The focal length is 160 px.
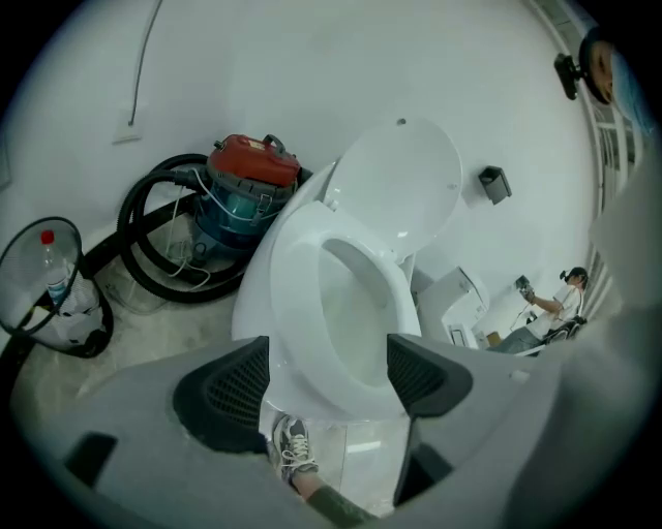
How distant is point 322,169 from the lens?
36.3cm

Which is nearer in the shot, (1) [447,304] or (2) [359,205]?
(2) [359,205]

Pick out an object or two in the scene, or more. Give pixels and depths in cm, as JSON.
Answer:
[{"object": "seat", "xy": [300, 269], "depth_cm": 21.8}]

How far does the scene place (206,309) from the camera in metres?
0.431

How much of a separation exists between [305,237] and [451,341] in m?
0.767

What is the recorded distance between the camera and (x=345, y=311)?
17.03 inches

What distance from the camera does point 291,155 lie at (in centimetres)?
51.0

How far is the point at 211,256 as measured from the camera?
496 mm

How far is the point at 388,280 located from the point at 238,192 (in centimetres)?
48.1

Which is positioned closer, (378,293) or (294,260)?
(294,260)

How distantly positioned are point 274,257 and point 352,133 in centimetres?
71.9

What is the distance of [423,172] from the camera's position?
384 mm

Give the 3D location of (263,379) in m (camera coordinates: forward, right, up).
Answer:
(0.067, -0.036, -0.062)

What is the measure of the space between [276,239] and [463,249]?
1.136 m

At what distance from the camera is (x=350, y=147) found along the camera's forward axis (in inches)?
13.48

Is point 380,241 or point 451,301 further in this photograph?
point 451,301

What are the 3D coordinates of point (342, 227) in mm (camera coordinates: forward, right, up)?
(372, 27, 82)

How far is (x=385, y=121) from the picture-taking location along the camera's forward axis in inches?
12.38
